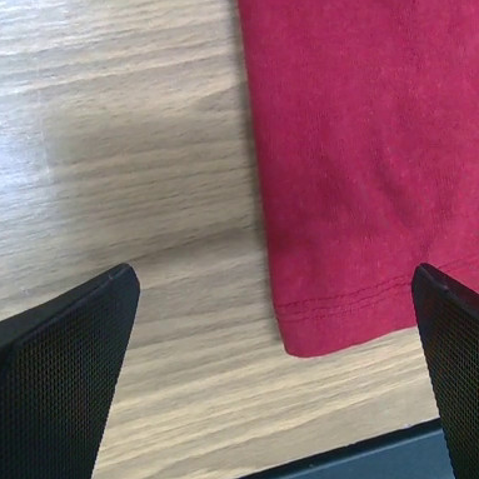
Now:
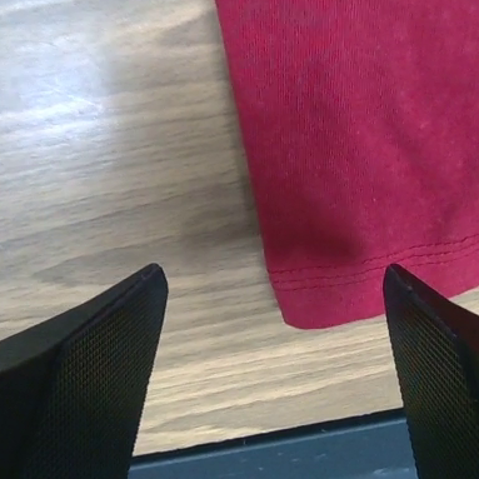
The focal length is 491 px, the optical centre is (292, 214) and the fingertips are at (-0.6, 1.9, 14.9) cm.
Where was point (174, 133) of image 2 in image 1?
[200, 184]
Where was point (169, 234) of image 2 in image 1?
[187, 275]
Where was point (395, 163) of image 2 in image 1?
[382, 206]
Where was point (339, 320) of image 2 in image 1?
[337, 347]
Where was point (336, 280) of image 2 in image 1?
[334, 310]
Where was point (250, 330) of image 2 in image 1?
[252, 365]
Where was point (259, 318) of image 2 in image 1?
[261, 352]
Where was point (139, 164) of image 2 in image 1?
[166, 211]
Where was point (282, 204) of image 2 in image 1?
[290, 242]
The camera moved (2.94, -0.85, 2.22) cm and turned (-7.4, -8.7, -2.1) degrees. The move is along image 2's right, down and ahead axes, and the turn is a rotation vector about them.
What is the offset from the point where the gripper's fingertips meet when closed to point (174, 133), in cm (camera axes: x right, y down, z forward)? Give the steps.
In image 1: (200, 184)
Lens distortion: small
With the camera's turn undone = (200, 184) rotated by (7.4, 8.7, 2.1) degrees = (277, 118)
Disparity in x = 277 − 174 = 103 px
Pixels from centre = 277 − 292 = -15 px
Depth = (focal length × move right − pixels from centre × move ahead) ÷ disparity = (491 × 2.94 − (-15) × 2.22) ÷ 103 = (1443.54 − (-33.3)) ÷ 103 = 1476.84 ÷ 103 = 14.3 cm
Right of the camera = (x − centre x) × depth ÷ focal length = (174 − 292) × 14.3 ÷ 491 = -3.4 cm
Down from the camera = (y − centre y) × depth ÷ focal length = (133 − 214) × 14.3 ÷ 491 = -2.4 cm
Offset = (right, down, depth) − fingertips = (-3.4, -2.4, 14.3) − (-0.6, 1.9, 14.9) = (-2.8, -4.3, -0.6) cm
Is that point where the fingertips would close? no
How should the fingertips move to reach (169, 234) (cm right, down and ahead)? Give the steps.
In image 1: (187, 275)
Lens distortion: small
With the camera's turn undone = (187, 275) rotated by (7.4, 8.7, 2.1) degrees = (263, 208)
Disparity in x = 263 − 169 = 94 px
Pixels from centre = 263 − 292 = -29 px
Depth = (focal length × move right − pixels from centre × move ahead) ÷ disparity = (491 × 2.94 − (-29) × 2.22) ÷ 94 = (1443.54 − (-64.38)) ÷ 94 = 1507.92 ÷ 94 = 16.0 cm
Right of the camera = (x − centre x) × depth ÷ focal length = (169 − 292) × 16.0 ÷ 491 = -4.0 cm
Down from the camera = (y − centre y) × depth ÷ focal length = (234 − 214) × 16.0 ÷ 491 = 0.7 cm
Offset = (right, down, depth) − fingertips = (-4.0, 0.7, 16.0) − (-0.6, 1.9, 14.9) = (-3.4, -1.2, 1.1) cm
Is that point where the fingertips would close? no
